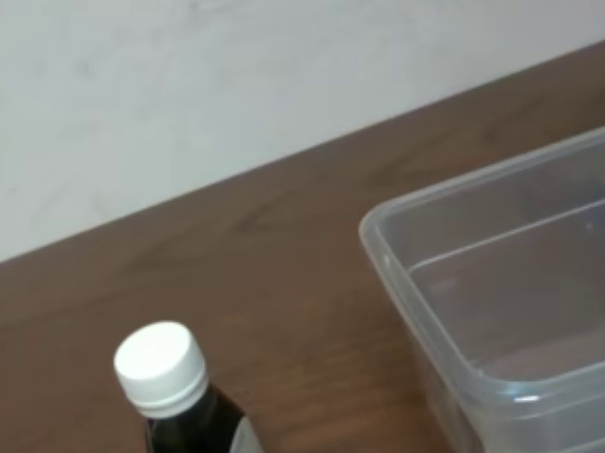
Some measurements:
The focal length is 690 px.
### Is the pixel column number of the white cap at (161, 359) lower than that of the image's centre column?
yes

### To hold on to the part of the box at (511, 251) with a single half-width crop, which side should I cut away, right or left?
left

